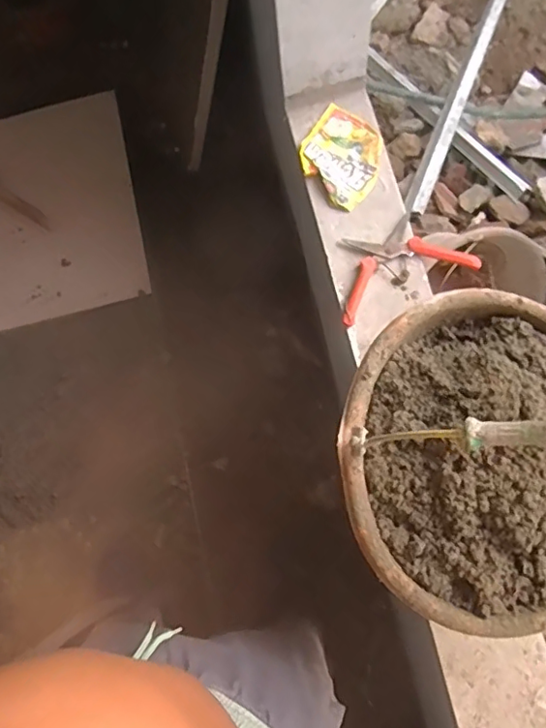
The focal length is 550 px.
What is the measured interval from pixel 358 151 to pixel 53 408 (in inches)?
34.16

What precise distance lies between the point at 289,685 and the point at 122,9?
5.592ft

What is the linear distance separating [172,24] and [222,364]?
0.95 m

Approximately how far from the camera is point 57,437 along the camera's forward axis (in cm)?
122.7

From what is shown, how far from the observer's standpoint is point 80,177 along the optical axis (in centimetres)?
137.0

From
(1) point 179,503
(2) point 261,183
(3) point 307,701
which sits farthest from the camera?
(2) point 261,183

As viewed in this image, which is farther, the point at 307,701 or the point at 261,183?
the point at 261,183

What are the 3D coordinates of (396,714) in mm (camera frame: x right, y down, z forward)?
(225, 638, 996)

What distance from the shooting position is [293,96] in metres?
0.78

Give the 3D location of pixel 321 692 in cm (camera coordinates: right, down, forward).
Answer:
(4.6, 30.8, 51.3)

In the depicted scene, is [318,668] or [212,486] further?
[212,486]

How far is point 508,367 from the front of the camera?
0.47m

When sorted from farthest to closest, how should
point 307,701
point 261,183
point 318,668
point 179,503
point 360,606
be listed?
point 261,183, point 179,503, point 360,606, point 318,668, point 307,701

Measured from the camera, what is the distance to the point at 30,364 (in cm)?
125.5

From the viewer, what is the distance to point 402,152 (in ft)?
4.58

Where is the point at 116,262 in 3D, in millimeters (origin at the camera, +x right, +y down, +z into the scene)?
(-374, -242, 1311)

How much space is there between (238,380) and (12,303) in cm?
56.9

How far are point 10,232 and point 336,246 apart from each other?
3.142 feet

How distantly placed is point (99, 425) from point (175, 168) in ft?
2.25

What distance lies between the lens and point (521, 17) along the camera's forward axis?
1.46 meters

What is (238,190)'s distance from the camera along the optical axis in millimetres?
1381

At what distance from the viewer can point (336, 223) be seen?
0.75m
